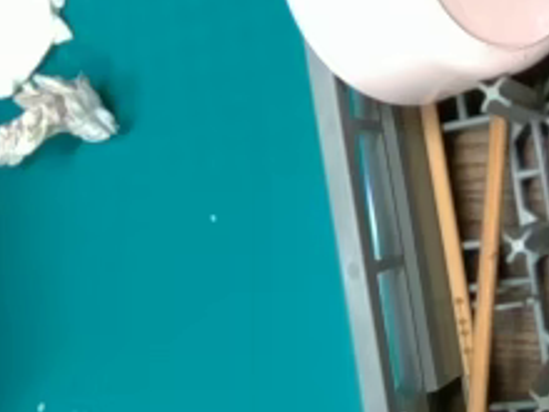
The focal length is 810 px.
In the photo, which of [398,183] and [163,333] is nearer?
[398,183]

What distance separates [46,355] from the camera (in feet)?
1.582

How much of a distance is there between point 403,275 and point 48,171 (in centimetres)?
25.1

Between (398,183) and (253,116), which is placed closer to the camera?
(398,183)

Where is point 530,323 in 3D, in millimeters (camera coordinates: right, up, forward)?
(110, -50, 344)

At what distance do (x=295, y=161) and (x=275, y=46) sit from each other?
58 millimetres

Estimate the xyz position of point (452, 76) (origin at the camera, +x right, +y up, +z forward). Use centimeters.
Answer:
(6.0, 4.4, 27.2)

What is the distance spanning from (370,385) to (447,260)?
85 mm

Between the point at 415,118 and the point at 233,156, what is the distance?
11.0 centimetres

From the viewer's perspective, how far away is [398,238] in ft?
1.029

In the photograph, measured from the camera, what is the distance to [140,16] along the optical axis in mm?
444

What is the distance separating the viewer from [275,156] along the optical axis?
406 millimetres

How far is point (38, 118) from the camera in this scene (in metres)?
0.459

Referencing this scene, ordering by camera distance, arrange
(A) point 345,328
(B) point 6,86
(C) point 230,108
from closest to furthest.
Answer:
1. (A) point 345,328
2. (C) point 230,108
3. (B) point 6,86

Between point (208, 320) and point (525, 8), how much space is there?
23.8 cm

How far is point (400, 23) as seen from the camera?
25.5cm

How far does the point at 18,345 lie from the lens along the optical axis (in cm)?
49.2

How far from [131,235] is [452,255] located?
187 mm

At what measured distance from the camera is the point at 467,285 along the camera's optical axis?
1.145 ft

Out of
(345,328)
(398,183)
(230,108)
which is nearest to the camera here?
(398,183)

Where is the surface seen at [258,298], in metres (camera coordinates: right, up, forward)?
(-0.008, -0.047, 0.413)

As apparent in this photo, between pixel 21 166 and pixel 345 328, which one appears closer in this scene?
pixel 345 328

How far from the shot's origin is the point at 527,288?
343 mm
